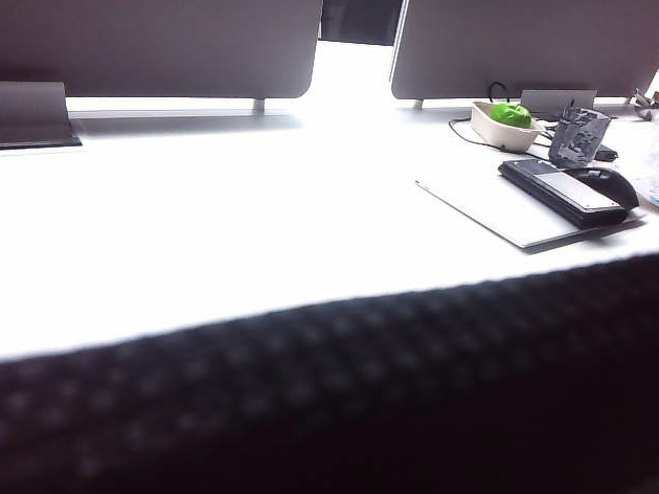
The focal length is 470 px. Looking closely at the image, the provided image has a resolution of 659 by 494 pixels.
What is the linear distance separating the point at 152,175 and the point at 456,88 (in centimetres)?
79.0

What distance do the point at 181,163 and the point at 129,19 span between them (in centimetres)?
23.8

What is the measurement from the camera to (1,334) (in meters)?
0.345

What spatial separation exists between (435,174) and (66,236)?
1.794 ft

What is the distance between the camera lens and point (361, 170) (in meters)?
0.757

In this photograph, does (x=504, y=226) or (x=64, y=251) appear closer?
(x=64, y=251)

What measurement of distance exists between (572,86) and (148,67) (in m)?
1.092

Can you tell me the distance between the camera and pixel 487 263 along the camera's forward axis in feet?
1.786

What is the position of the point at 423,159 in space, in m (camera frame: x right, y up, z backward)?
(0.167, 0.156, -0.845)

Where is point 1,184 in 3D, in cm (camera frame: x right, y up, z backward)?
(-36.5, 6.9, -54.0)

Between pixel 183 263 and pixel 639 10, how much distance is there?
138.7cm

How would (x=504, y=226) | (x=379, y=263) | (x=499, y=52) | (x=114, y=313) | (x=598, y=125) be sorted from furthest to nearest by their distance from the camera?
(x=499, y=52) > (x=598, y=125) > (x=504, y=226) > (x=379, y=263) > (x=114, y=313)

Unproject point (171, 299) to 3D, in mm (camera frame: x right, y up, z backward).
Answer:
(-134, -45, -405)

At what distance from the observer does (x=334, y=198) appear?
64.4cm

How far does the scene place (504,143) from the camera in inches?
39.05

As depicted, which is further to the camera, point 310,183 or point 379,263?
point 310,183

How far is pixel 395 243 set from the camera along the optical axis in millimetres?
556

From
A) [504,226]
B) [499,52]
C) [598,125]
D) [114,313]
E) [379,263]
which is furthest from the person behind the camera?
[499,52]

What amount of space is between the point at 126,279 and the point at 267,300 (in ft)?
0.408

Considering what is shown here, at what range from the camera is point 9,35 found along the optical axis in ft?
2.189

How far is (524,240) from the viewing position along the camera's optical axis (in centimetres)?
60.8

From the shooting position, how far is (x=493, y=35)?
3.596ft

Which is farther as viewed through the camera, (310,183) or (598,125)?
(598,125)
